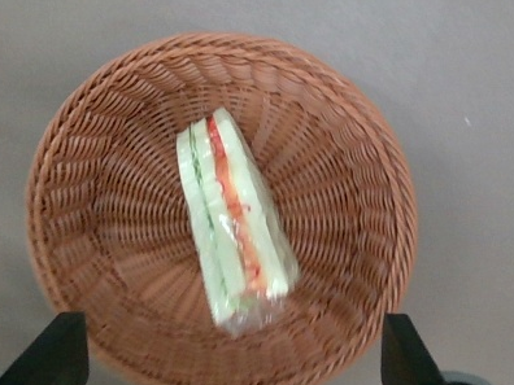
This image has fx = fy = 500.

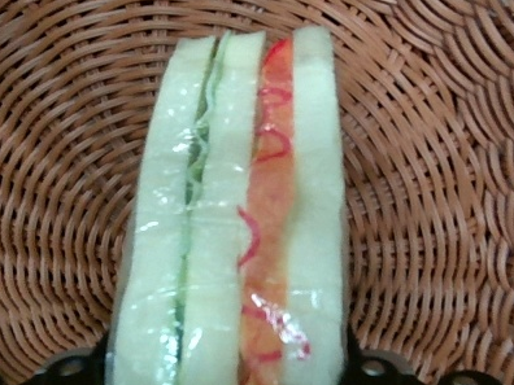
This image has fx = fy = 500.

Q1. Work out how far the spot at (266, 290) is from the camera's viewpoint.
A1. 10.9 cm

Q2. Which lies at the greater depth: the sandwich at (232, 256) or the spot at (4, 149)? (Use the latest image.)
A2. the spot at (4, 149)

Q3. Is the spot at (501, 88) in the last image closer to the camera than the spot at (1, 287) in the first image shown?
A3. yes

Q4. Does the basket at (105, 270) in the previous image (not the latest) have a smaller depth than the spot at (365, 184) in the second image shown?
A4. no

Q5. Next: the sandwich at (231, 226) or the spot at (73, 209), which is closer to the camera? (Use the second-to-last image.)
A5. the sandwich at (231, 226)

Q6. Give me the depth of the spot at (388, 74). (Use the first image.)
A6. 39.1 cm

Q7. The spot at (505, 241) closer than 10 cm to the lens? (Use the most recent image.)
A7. no

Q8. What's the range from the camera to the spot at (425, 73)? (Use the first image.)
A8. 38.9 cm

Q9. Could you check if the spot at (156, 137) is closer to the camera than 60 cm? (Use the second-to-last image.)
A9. yes

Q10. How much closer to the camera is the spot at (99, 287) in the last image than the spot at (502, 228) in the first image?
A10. 22.4 cm

